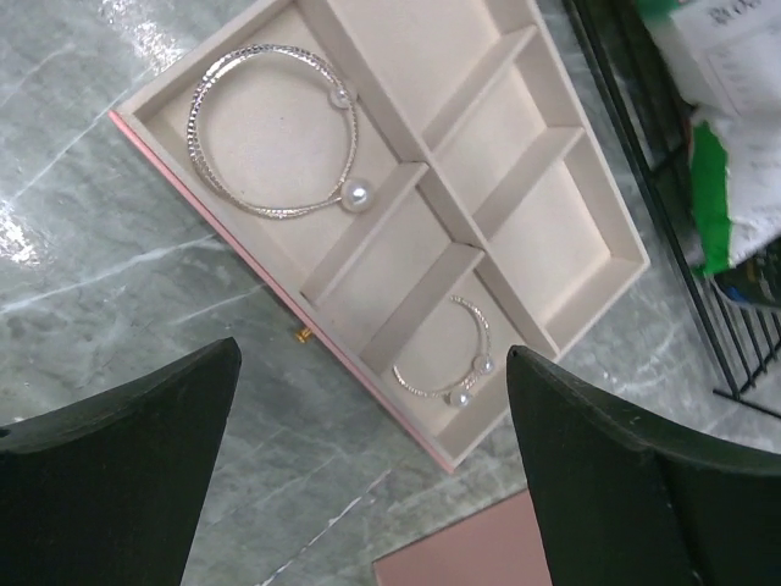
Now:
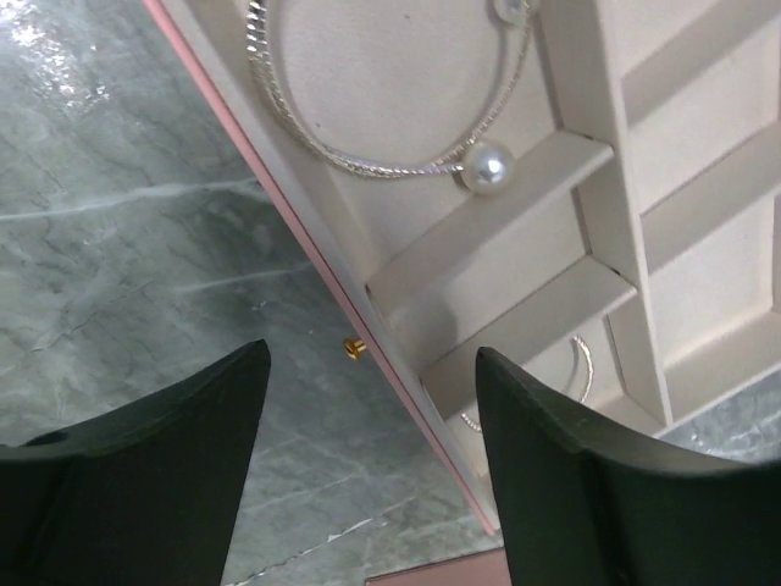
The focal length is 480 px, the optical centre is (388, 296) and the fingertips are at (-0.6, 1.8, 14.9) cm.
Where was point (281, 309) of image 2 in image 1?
[246, 324]
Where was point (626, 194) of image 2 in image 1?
[447, 189]
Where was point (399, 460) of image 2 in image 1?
[367, 437]
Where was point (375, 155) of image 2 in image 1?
[284, 203]
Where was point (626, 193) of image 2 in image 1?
[446, 188]
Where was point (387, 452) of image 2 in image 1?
[355, 431]
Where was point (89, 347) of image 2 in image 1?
[115, 378]
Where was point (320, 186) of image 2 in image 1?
[253, 230]
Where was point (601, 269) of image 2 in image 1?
[462, 247]
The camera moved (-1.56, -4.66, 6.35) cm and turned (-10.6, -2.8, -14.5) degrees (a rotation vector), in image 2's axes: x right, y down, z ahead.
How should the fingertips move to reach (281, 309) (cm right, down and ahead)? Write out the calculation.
Match in image 1: (246, 324)
Lens distortion: small
Without the rotation = (246, 324) rotated by (10.6, 2.8, 14.5) degrees = (278, 202)
Parallax in y = 202 - 309 = -107 px
Pixels from centre = 202 - 296 = -94 px
Depth = (focal length * move down - pixels from centre * move ahead) / parallax = (480 * (-4.66) - (-94) * 6.35) / (-107) = (-2236.8 - (-596.9)) / (-107) = -1639.9 / (-107) = 15.3 cm
Right of the camera = (x - centre x) * depth / focal length = (281 - 388) * 15.3 / 480 = -3.4 cm
Down from the camera = (y - centre y) * depth / focal length = (309 - 296) * 15.3 / 480 = 0.4 cm
From the fingertips = (right, down, depth) - fingertips = (-3.4, 0.4, 15.3) - (-0.6, 1.8, 14.9) = (-2.8, -1.4, 0.4) cm
Between the fingers? maybe
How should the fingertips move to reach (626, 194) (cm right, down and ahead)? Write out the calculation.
Match in image 1: (447, 189)
Lens distortion: small
Without the rotation = (447, 189) rotated by (10.6, 2.8, 14.5) degrees = (513, 113)
Parallax in x = 513 - 626 = -113 px
Pixels from centre = 513 - 388 = 125 px
Depth = (focal length * move right - pixels from centre * move ahead) / parallax = (480 * (-1.56) - 125 * 6.35) / (-113) = (-748.8 - 793.75) / (-113) = -1542.55 / (-113) = 13.7 cm
Right of the camera = (x - centre x) * depth / focal length = (626 - 388) * 13.7 / 480 = 6.8 cm
Down from the camera = (y - centre y) * depth / focal length = (194 - 296) * 13.7 / 480 = -2.9 cm
From the fingertips = (right, down, depth) - fingertips = (6.8, -2.9, 13.7) - (-0.6, 1.8, 14.9) = (7.4, -4.7, -1.2) cm
Between the fingers? no
